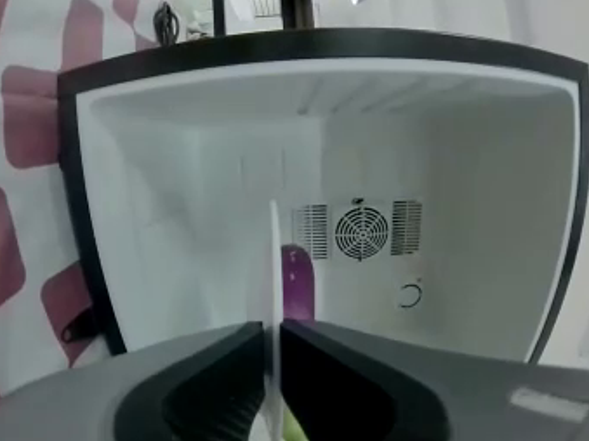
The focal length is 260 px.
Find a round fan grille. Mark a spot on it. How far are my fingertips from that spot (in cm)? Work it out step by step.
Where the fingertips would meet: at (278, 318), depth ≈ 11.0 cm
Round fan grille: at (362, 231), depth ≈ 39.1 cm
Ahead = object depth - fingertip depth = 39.1 - 11.0 = 28.1 cm
Right of the fingertips ≈ 14.9 cm
Down from the fingertips ≈ -0.1 cm
Total distance = sqrt(ahead^2 + right^2 + down^2) = sqrt(28.1^2 + 14.9^2 + (-0.1)^2) = 31.8 cm
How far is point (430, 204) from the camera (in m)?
0.377
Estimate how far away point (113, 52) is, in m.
0.289
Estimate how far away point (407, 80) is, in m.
0.174
